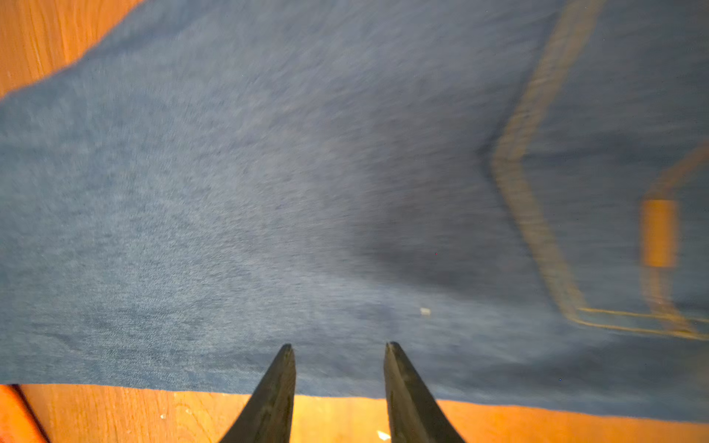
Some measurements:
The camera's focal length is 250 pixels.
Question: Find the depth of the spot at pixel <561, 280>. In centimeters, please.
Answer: 12.9 cm.

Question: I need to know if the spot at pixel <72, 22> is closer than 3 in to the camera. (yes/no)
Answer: No.

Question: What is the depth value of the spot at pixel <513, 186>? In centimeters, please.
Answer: 12.9 cm.

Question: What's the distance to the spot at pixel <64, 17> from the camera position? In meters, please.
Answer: 0.166 m.

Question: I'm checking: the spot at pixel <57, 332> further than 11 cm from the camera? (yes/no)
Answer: Yes.

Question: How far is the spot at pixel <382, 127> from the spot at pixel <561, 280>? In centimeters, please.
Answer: 12.0 cm.

